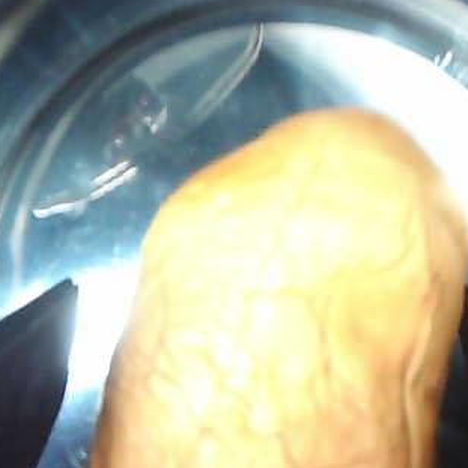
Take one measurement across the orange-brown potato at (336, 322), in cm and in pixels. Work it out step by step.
Physical size ~ 4.2 cm
Edges: (137, 289), (452, 341)
Size in the image = sqrt((452 - 137)**2 + (341 - 289)**2) = 319 px
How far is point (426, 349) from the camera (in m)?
0.09
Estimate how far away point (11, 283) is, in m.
0.16
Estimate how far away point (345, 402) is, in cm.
8.0
